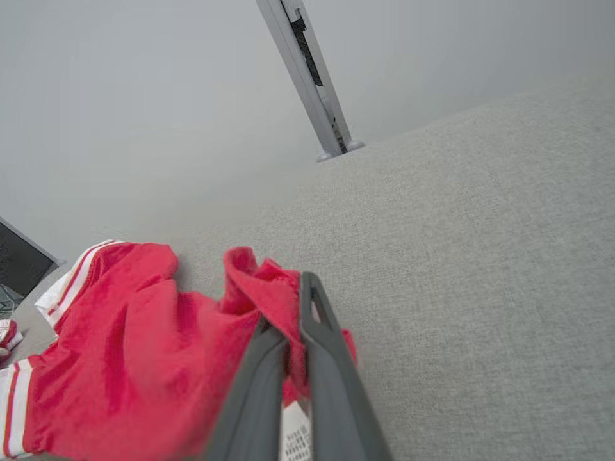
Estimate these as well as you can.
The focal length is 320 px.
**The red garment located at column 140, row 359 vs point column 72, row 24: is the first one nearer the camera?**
yes

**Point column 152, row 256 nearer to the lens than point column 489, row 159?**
no

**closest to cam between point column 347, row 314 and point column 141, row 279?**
point column 347, row 314

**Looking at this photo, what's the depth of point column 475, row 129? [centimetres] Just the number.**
34.3

